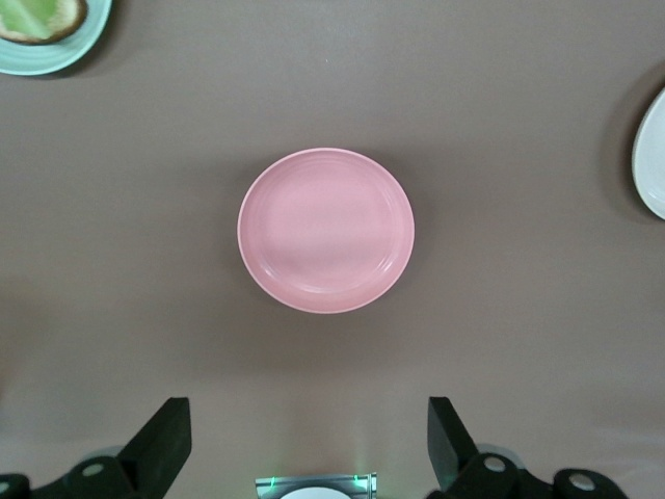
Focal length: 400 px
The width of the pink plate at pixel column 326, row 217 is 7.8 in.
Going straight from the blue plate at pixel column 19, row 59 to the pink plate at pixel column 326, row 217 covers 13.2 in.
